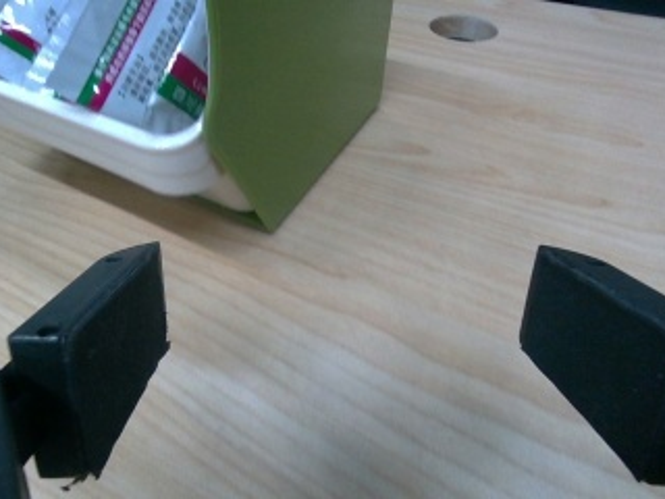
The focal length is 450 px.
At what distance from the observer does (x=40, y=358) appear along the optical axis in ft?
0.174

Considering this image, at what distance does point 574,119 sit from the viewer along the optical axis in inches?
10.13

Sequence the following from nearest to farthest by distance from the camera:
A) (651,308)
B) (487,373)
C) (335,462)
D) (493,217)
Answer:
(651,308)
(335,462)
(487,373)
(493,217)

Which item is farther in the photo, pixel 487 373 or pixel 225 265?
pixel 225 265

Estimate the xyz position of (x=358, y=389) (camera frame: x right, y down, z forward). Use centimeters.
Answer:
(0.8, 4.5, 14.5)

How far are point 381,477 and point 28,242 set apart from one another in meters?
0.166

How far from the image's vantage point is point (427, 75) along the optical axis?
0.288 metres

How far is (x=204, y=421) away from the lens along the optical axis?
0.135 metres

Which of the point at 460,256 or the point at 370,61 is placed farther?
the point at 370,61

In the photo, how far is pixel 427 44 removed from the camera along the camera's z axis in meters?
0.319

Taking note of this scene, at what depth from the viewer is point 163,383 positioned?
142mm

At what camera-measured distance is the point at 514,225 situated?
0.650 feet

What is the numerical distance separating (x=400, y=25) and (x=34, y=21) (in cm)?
26.2

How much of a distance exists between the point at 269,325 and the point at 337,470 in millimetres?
53

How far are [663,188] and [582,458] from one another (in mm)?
146

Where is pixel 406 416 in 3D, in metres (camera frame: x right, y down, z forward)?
(0.022, 0.051, 0.140)

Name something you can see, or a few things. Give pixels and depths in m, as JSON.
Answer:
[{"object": "box", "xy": [296, 94], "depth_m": 0.162}]

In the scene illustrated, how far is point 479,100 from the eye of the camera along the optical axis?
10.60 inches
